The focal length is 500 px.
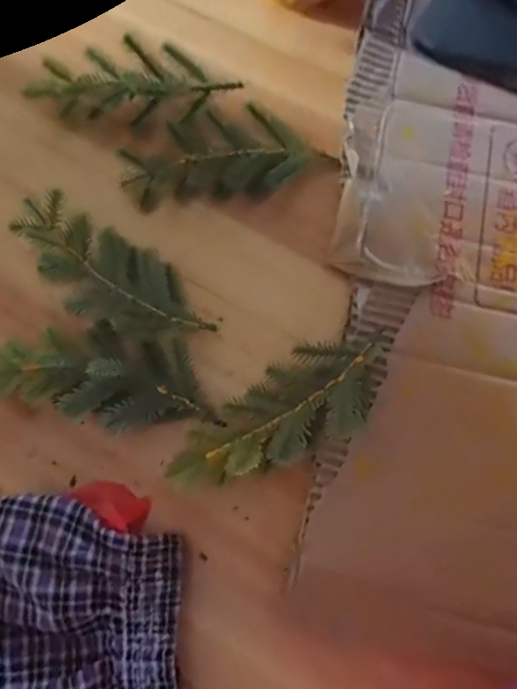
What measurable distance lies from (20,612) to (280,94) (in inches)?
12.83

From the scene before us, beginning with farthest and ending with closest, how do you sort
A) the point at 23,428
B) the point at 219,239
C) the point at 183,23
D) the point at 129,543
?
the point at 183,23 > the point at 219,239 > the point at 23,428 > the point at 129,543

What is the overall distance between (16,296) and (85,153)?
100 millimetres

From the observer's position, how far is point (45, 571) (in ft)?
0.74

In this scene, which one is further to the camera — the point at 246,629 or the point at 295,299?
the point at 295,299

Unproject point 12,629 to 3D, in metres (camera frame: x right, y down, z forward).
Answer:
(-0.113, 0.131, 0.229)

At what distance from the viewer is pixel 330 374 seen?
0.837 ft

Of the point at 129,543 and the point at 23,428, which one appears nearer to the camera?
the point at 129,543

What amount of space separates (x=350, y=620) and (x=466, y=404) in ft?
0.40

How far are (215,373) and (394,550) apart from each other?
0.422 feet

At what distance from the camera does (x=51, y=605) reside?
221mm

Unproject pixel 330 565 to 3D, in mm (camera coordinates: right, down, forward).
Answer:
(35, 108, 244)

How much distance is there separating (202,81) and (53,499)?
252mm

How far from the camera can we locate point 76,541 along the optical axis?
0.756 ft

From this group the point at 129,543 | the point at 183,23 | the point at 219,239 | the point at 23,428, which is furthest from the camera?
the point at 183,23

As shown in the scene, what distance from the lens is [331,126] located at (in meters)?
0.31

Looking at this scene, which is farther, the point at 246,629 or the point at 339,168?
the point at 339,168

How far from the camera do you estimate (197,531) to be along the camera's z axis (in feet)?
0.83

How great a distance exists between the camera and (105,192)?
304 millimetres

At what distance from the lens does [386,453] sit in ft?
0.84

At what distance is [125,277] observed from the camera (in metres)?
0.28

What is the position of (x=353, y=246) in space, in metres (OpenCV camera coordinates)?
(0.054, -0.056, 0.286)
